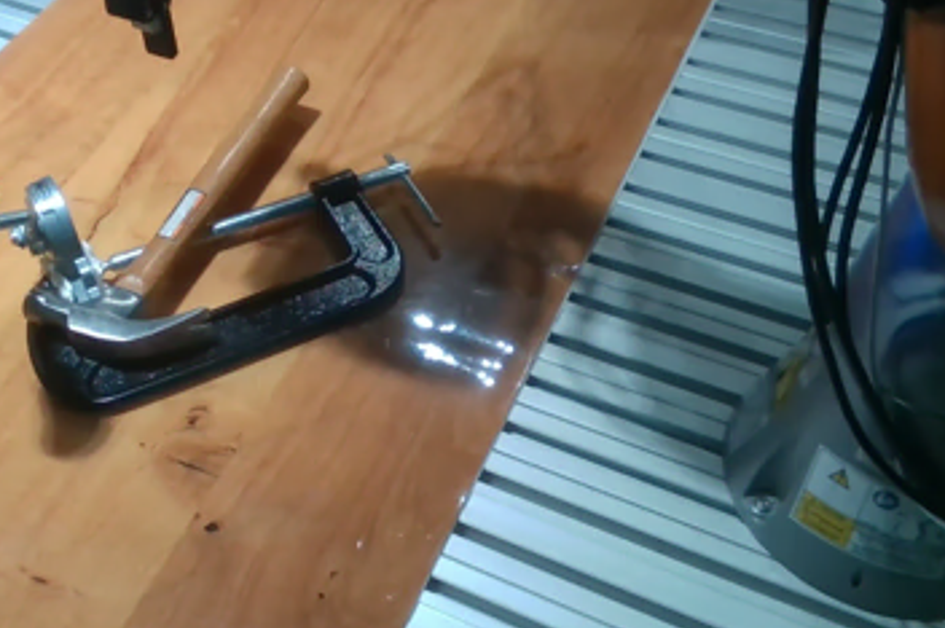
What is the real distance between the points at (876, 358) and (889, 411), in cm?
3.1
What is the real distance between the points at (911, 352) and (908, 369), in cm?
0.9
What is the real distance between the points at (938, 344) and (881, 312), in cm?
3.4
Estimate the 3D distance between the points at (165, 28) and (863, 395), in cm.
47.4
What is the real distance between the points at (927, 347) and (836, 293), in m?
0.06
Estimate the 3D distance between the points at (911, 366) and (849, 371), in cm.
3.6
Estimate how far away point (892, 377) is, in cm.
67.3
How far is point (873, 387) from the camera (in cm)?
68.2
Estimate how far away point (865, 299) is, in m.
0.69
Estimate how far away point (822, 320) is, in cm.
71.7
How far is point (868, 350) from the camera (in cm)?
68.3
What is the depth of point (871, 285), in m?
0.69
